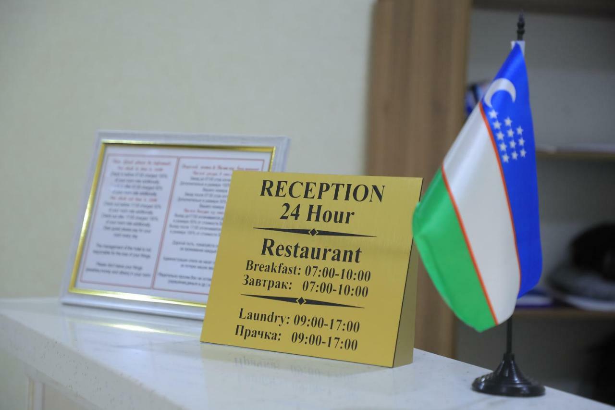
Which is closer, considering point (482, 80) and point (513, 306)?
point (513, 306)

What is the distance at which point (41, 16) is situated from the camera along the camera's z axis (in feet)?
6.73

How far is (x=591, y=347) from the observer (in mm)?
2441

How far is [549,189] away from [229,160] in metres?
1.79

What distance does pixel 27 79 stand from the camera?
6.71 ft

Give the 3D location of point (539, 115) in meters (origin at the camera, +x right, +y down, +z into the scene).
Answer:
(0.99, -0.38, 2.45)

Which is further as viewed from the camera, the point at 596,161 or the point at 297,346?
the point at 596,161

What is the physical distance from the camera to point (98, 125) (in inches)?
82.5

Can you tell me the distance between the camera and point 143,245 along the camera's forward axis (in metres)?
1.08

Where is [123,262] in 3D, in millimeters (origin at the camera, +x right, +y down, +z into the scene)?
(-347, 109, 1086)

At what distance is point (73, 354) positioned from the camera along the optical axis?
2.54 ft

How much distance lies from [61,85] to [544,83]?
76.2 inches

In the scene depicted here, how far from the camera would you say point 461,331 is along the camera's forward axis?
2.41 meters

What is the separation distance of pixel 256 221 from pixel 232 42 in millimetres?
1516

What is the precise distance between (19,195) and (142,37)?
0.72m

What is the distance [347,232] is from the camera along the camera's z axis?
80 cm

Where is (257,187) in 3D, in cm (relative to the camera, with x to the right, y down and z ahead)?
(-8, -3, 88)

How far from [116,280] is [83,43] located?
1.33 meters

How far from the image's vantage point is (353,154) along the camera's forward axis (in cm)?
229

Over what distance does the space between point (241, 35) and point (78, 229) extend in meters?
1.30

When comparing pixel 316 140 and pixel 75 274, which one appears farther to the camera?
pixel 316 140

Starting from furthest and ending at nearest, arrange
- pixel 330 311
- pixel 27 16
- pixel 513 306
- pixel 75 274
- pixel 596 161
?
pixel 596 161 > pixel 27 16 > pixel 75 274 > pixel 330 311 > pixel 513 306

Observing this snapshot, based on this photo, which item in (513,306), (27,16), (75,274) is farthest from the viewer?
(27,16)
